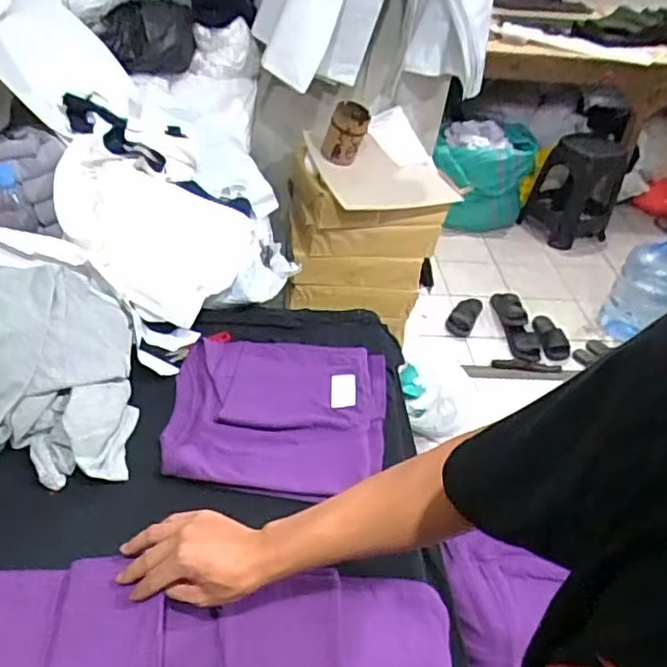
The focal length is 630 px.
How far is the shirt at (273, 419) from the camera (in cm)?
86.9
